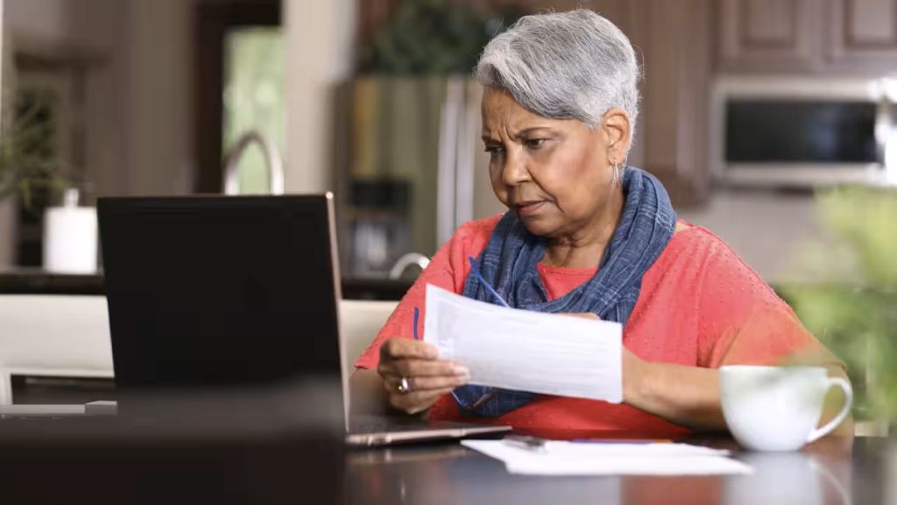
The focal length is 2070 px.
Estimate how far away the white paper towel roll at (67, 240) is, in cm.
492.7
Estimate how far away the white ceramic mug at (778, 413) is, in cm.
213.1
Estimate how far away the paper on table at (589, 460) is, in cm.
195.9
